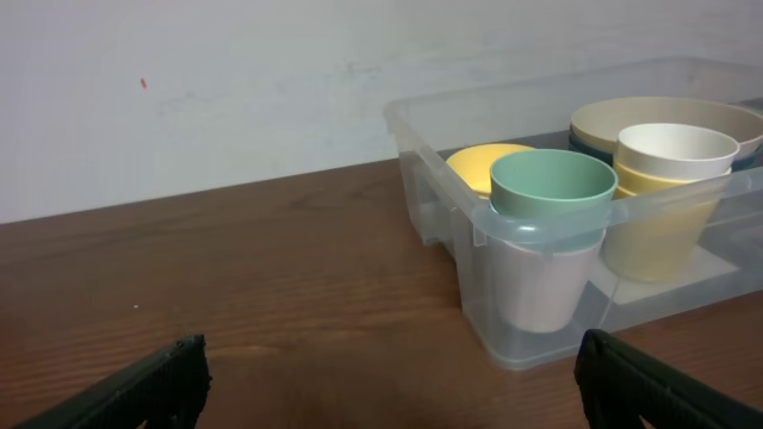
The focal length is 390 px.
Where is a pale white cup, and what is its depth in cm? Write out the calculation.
Position in the image: (539, 279)
Endpoints: (492, 287), (586, 282)
Apparent size = √((586 - 492)² + (287 - 282)²) = 94 px
True size ≈ 6.0 cm
Distance = focal length · true size / apparent size = 390 · 6.0 / 94 = 24.9 cm
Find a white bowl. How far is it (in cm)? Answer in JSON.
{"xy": [602, 118], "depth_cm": 43.8}
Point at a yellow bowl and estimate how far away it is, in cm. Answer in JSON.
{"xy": [472, 160], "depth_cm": 43.1}
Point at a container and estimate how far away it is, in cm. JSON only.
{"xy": [518, 113], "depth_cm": 44.8}
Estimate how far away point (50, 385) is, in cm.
30.4
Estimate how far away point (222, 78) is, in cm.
52.1
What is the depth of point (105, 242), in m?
0.489
